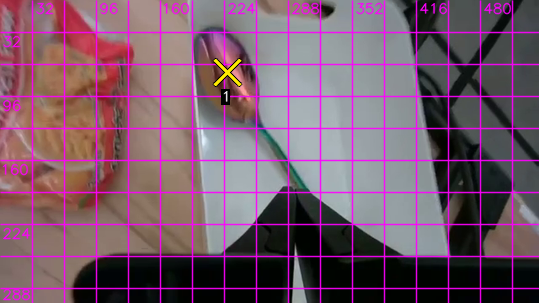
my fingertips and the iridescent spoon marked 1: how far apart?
The iridescent spoon marked 1 is 0.111 m away.
